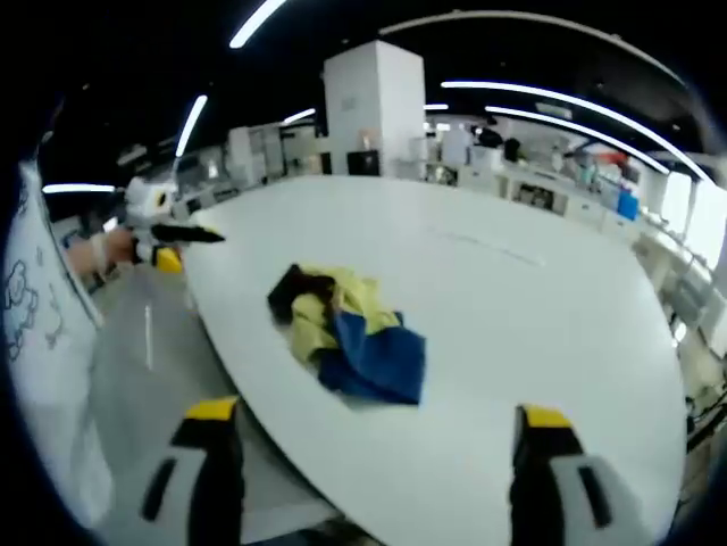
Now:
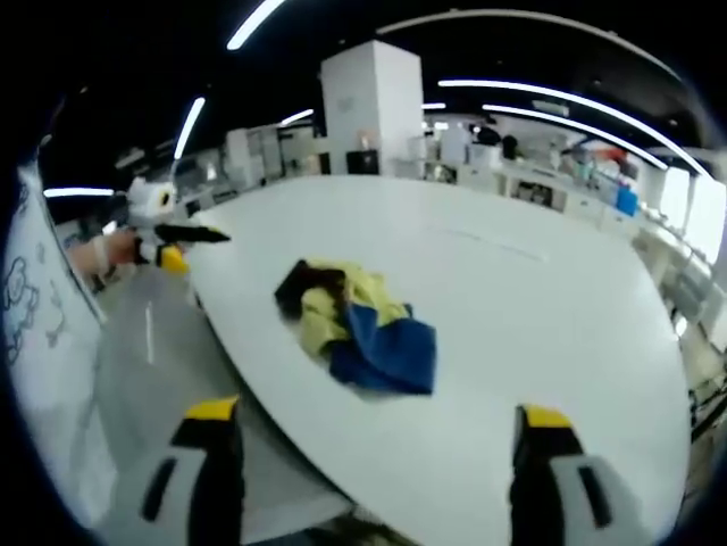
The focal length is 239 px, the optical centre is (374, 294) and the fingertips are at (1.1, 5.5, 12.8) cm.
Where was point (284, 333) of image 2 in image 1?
[276, 338]
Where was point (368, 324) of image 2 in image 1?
[357, 332]
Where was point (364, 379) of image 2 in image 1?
[351, 388]
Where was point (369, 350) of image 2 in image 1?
[358, 359]
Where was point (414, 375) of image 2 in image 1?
[402, 385]
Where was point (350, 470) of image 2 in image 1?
[336, 478]
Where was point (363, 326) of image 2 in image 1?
[352, 334]
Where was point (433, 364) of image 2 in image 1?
[422, 374]
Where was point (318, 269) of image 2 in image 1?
[310, 274]
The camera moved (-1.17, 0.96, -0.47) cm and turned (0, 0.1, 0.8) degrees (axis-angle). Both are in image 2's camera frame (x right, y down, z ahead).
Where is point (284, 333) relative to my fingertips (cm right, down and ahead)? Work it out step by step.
Match in image 1: (276, 338)
Lens distortion: small
With the camera's turn undone = (276, 338) rotated by (0, -0.1, -0.8) degrees = (276, 339)
Shift in x = 276 - 284 = -8 px, too small to triangulate
Depth by eye ~ 32.6 cm
Right of the camera ~ -13.0 cm
Down from the camera ~ 5.8 cm
Offset = (right, down, depth) - fingertips = (-13.0, 5.8, 32.6) - (1.1, 5.5, 12.8) = (-14.1, 0.3, 19.8) cm
Between the fingers? no
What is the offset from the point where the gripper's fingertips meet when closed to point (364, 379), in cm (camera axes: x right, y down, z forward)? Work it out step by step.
Match in image 1: (351, 388)
Lens distortion: small
With the camera's turn undone = (351, 388) rotated by (0, -0.1, -0.8) degrees = (352, 388)
Shift in x = 352 - 364 = -12 px
Pixels from centre = 352 - 374 = -22 px
Depth = (focal length * move right - pixels from centre * move ahead) / shift = (239 * (-1.17) - (-22) * (-0.47)) / (-12) = (-279.63 - 10.34) / (-12) = -289.97 / (-12) = 24.2 cm
Right of the camera ~ -1.1 cm
Down from the camera ~ 9.0 cm
Offset = (right, down, depth) - fingertips = (-1.1, 9.0, 24.2) - (1.1, 5.5, 12.8) = (-2.2, 3.5, 11.4) cm
Between the fingers? no
